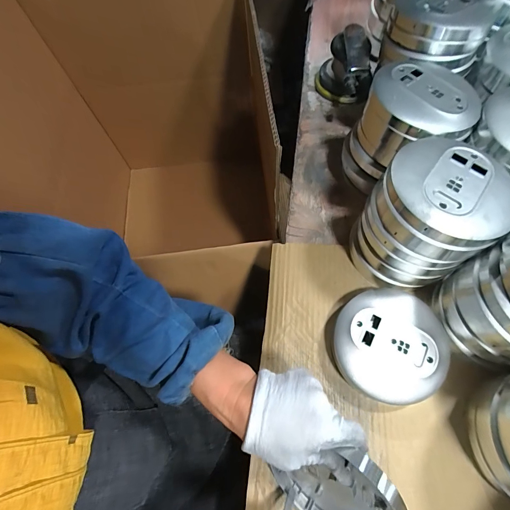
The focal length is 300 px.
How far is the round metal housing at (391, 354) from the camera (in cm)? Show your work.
Edge pixels: (331, 347), (451, 347)
Actual size ≈ 15.2 cm
Apparent size = 451 − 331 = 120 px
Depth = focal length × actual size ÷ apparent size = 300 × 15.2 ÷ 120 = 38.0 cm
